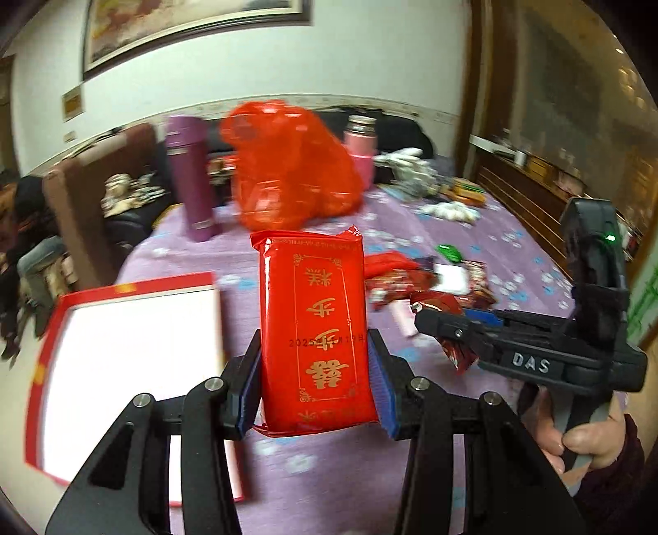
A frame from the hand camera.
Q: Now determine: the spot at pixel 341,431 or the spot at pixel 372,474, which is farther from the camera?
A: The spot at pixel 341,431.
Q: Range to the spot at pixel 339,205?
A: 467 mm.
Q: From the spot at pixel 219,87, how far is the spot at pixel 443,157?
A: 1597 mm.
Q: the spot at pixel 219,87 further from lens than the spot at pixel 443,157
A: Yes.
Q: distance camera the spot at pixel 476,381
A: 223 mm.
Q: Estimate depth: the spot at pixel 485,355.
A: 109 mm.
